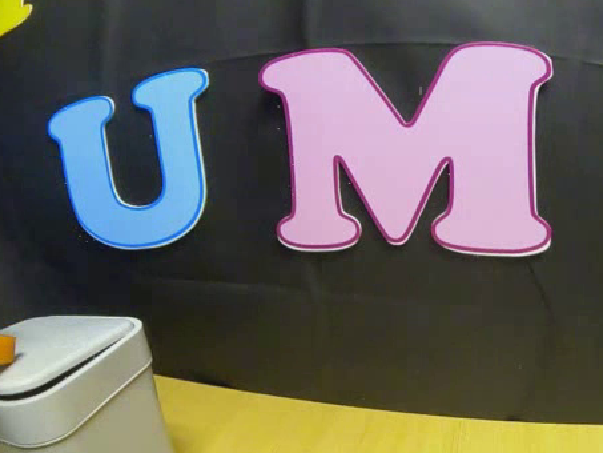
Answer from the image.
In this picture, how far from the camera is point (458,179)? 47.0 centimeters.
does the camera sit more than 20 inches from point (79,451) Nope.
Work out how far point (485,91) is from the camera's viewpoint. 42.7 centimeters.
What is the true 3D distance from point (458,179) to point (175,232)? 41.1 centimeters.
